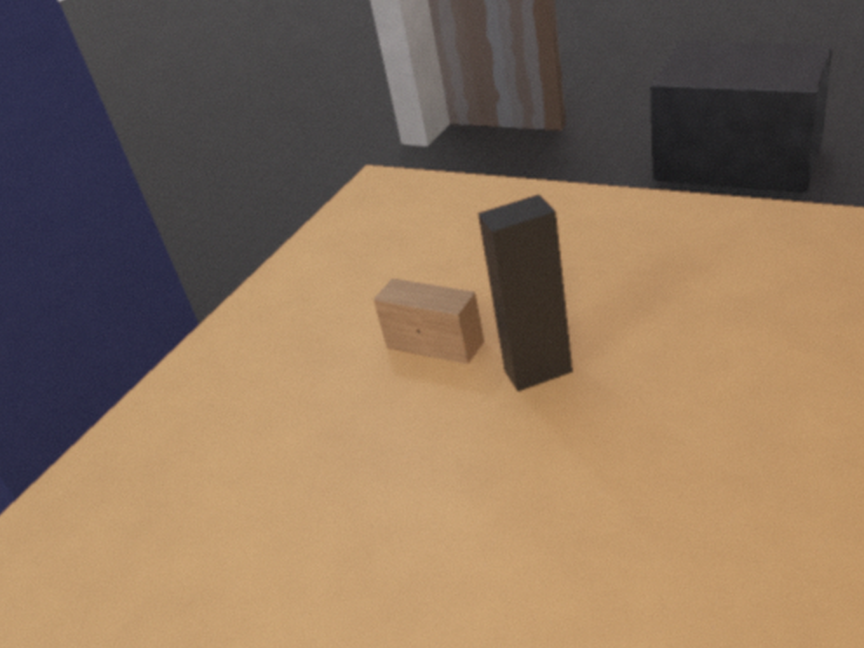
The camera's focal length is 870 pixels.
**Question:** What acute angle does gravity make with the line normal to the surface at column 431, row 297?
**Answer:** Around 0°

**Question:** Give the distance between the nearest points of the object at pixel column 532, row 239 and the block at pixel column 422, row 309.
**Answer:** Around 1.5 inches

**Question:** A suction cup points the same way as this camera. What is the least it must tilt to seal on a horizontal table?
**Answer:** Around 54°

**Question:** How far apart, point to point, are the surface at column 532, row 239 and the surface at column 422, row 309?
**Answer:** Around 6.1 inches

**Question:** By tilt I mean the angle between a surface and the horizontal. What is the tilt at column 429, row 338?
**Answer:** Around 90°

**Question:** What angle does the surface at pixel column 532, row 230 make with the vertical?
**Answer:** Around 0°

